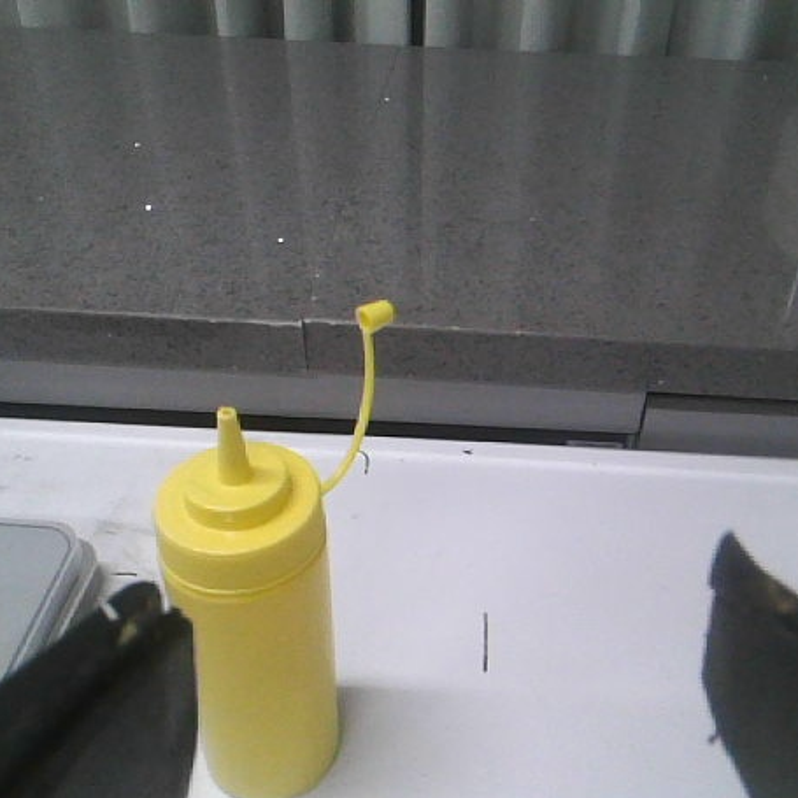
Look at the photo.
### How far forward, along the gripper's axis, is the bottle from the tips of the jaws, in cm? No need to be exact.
About 17 centimetres along the axis.

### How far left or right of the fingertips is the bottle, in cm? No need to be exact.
Approximately 7 centimetres to the left.

